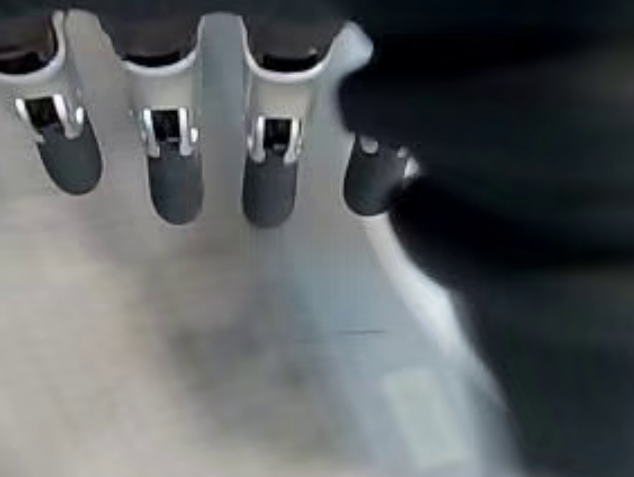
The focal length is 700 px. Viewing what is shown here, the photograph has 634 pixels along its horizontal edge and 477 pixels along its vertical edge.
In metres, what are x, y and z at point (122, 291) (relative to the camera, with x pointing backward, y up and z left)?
(-0.543, -0.042, 0.155)

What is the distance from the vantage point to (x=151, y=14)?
9.3cm

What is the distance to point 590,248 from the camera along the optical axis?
0.217 feet

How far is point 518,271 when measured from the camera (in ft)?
0.227

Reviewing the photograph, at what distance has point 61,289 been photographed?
51.7 cm

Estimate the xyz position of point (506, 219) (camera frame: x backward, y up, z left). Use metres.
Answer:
(-0.071, 0.002, -0.018)

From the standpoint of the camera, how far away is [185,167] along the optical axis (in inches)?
8.04

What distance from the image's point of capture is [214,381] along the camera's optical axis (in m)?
0.584

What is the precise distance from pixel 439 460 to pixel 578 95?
1.923 feet

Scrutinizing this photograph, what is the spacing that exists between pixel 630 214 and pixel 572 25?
17mm

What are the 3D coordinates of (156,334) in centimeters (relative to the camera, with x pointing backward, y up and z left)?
(-55.6, -7.8, 13.1)

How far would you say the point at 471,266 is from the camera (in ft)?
0.240

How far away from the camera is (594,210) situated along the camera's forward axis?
64 millimetres

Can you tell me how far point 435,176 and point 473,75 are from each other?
0.014 meters

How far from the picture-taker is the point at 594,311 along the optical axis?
66 millimetres

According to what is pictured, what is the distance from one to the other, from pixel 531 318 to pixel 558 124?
0.019 meters
